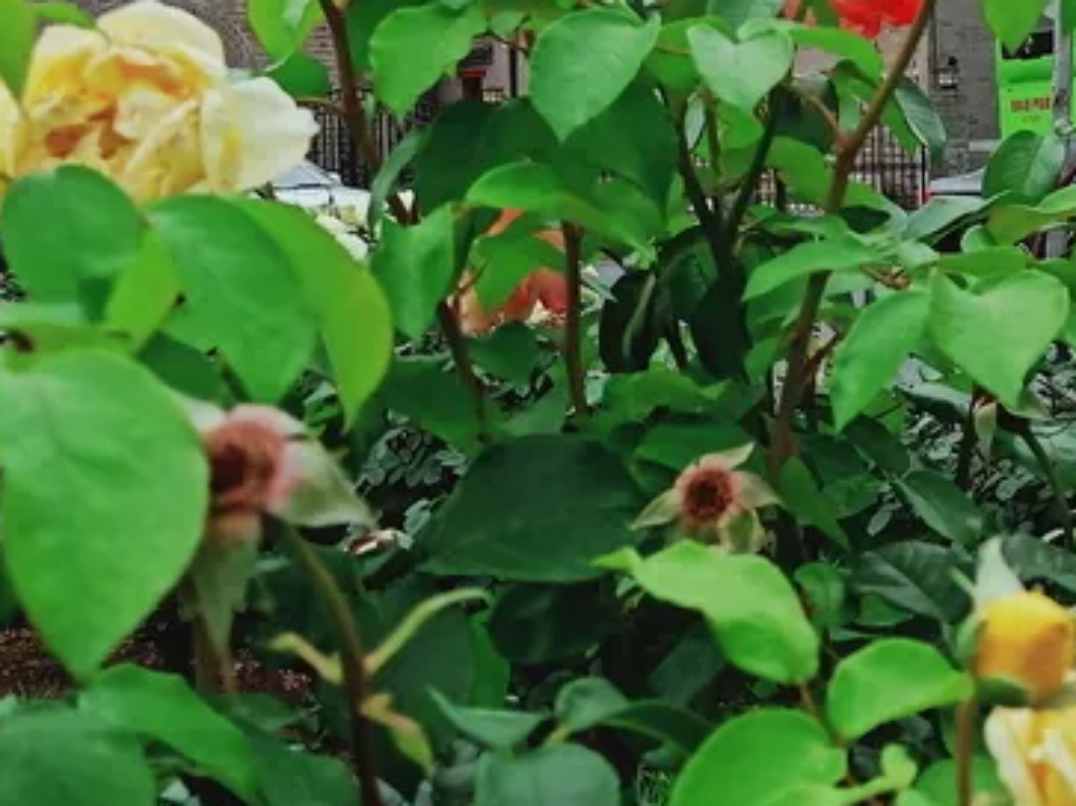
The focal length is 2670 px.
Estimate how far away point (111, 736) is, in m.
0.620
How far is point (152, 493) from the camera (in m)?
0.538
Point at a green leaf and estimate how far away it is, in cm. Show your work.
Pixel: (84, 490)
Edges: (51, 354), (125, 635)
Size in pixels = √((125 - 51)² + (635 - 354)²) = 291 px
Physical size ≈ 5.9 cm
Distance = focal length × physical size / size in pixels = 2670 × 5.9 / 291 = 54.1 cm
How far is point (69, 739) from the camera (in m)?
0.613
